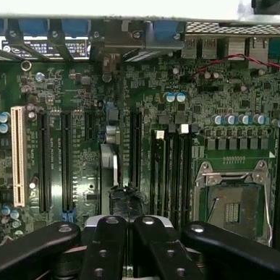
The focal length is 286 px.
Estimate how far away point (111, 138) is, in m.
0.197
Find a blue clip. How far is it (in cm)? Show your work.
Location: (42, 27)
Opposite edges: (20, 27), (47, 27)
Size in pixels = 47 − 20 = 27 px
Real size ≈ 1.2 cm
Depth = focal length × real size ÷ size in pixels = 286 × 1.2 ÷ 27 = 12.7 cm
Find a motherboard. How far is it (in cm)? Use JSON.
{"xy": [96, 128], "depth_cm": 25.4}
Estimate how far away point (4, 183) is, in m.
0.252
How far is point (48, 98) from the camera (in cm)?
25.0
